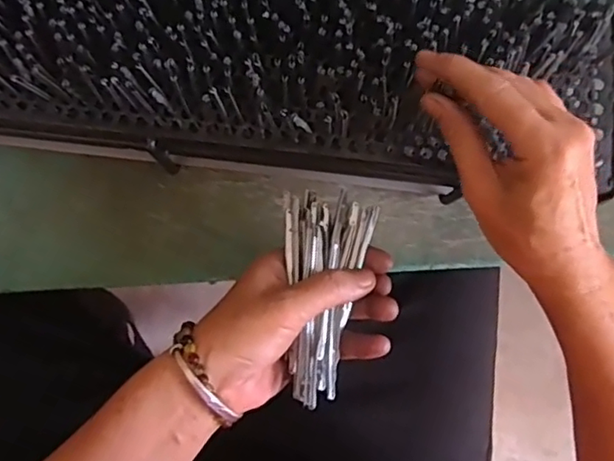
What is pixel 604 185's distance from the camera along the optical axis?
1.205 ft

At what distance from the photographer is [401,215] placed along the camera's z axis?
17.71 inches

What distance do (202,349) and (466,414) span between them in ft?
0.902

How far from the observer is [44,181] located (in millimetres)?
460

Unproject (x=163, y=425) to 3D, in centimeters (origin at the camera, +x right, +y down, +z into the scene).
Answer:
(-7.8, 10.3, 32.4)

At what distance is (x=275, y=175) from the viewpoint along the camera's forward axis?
1.512ft

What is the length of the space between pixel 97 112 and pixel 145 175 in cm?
8.5

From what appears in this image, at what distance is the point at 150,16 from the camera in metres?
0.341

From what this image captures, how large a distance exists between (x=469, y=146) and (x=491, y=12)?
0.347 ft

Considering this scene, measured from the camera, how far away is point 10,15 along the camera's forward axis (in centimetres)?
34.2

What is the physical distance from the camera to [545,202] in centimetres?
27.2

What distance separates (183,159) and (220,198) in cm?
4.2

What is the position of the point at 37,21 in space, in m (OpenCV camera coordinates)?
(-0.168, -0.131, 0.341)

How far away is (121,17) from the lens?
34.2cm

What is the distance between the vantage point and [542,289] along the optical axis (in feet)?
0.982

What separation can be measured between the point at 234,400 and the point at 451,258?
8.07 inches

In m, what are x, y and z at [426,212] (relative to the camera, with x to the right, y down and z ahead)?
(0.093, -0.017, 0.449)

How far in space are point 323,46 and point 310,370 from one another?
19.1cm
